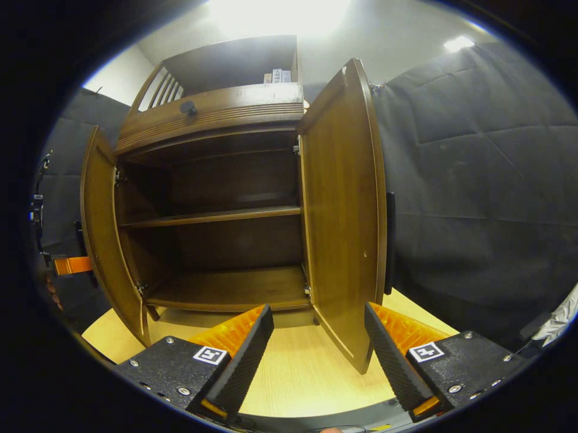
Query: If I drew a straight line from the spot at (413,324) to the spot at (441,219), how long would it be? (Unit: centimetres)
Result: 75.6 cm
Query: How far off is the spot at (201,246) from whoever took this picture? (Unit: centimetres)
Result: 73.4 cm
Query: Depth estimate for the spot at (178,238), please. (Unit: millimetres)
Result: 723 mm
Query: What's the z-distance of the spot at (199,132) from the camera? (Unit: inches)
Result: 15.3 in
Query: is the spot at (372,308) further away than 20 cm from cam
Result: no
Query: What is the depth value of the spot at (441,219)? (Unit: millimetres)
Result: 609 mm
